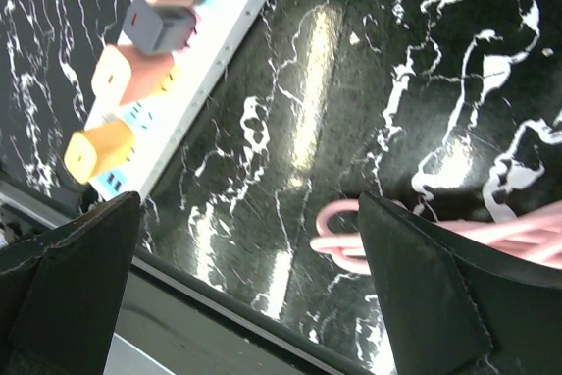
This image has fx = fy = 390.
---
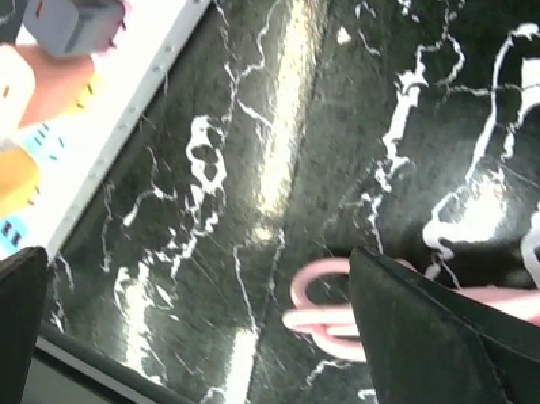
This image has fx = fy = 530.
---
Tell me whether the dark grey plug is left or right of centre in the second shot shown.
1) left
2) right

1)

